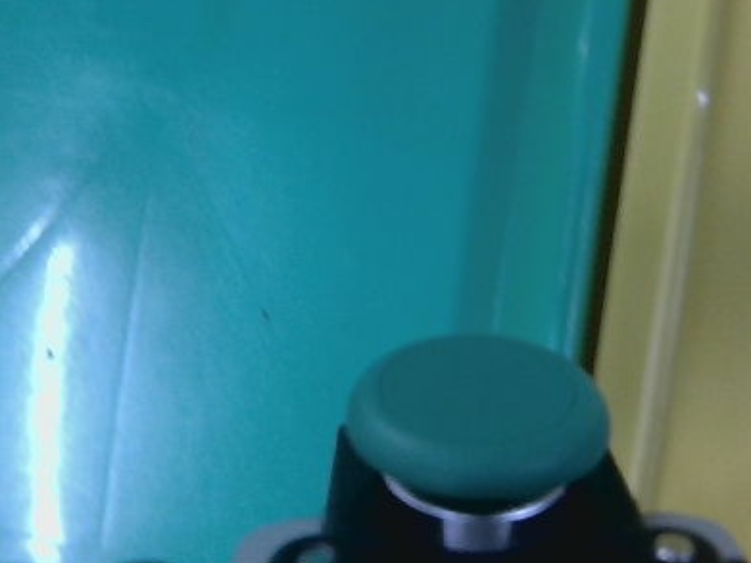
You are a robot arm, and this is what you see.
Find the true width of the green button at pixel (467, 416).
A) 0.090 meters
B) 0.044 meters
B
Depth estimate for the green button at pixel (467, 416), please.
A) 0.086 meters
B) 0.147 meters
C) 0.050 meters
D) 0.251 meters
B
